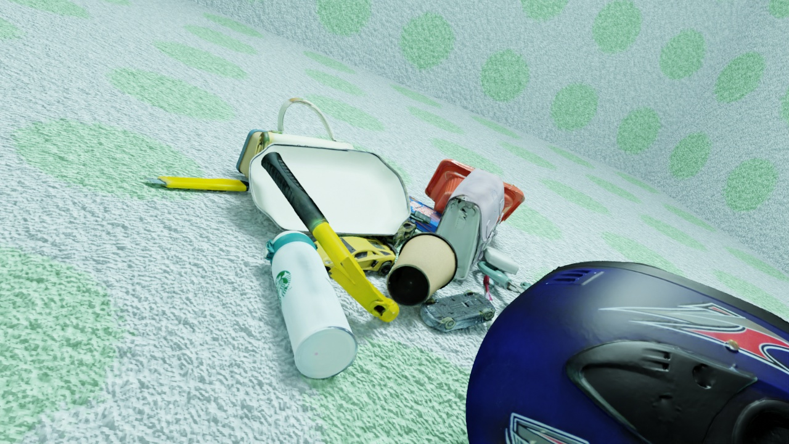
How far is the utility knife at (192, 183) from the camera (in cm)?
88.4
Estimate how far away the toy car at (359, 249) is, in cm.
84.4
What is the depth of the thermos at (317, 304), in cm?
67.0
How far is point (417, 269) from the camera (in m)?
0.768
